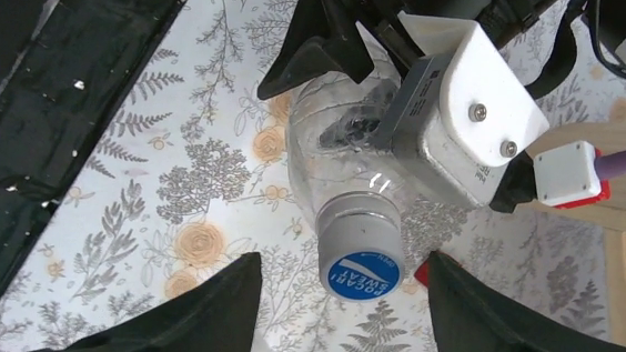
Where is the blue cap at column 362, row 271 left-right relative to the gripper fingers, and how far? 6 millimetres to the right, approximately.
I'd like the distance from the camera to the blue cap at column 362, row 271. It's 144 millimetres away.
